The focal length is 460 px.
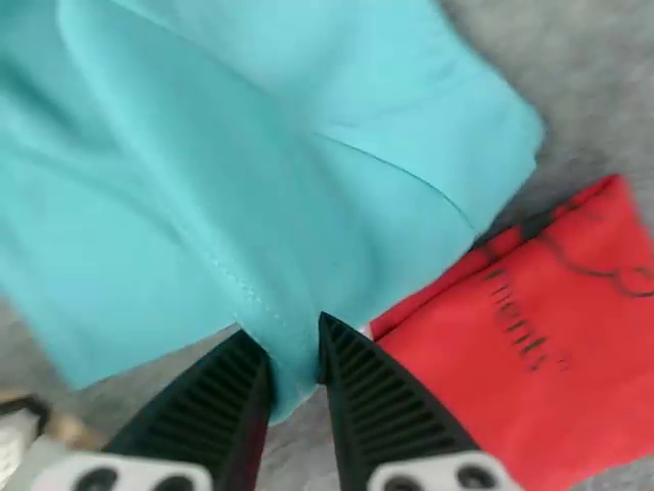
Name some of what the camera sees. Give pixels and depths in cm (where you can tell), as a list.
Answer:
- red shirt (531, 338): 23.3 cm
- teal shirt (224, 174)

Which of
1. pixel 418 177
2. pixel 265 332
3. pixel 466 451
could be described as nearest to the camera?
pixel 466 451

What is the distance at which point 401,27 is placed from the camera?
0.661ft

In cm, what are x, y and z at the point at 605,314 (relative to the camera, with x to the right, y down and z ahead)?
(14.0, 3.6, 23.2)

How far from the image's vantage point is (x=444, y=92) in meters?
0.209

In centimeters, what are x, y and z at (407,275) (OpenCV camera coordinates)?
(4.0, 1.6, 22.2)

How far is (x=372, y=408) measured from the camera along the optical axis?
3.66 inches

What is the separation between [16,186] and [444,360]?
0.220 metres

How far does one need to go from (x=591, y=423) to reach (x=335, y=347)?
0.197 m

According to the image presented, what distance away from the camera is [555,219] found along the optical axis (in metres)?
0.239

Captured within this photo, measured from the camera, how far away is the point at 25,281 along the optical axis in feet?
0.756

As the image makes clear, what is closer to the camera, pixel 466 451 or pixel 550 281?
pixel 466 451

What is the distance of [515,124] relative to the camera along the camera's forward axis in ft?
0.694

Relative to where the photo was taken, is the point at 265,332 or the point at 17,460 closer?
the point at 265,332

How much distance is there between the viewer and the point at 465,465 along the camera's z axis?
75 millimetres

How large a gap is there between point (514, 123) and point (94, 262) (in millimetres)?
211

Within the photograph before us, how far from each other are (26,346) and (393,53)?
0.763 ft

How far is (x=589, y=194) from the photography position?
0.232 metres
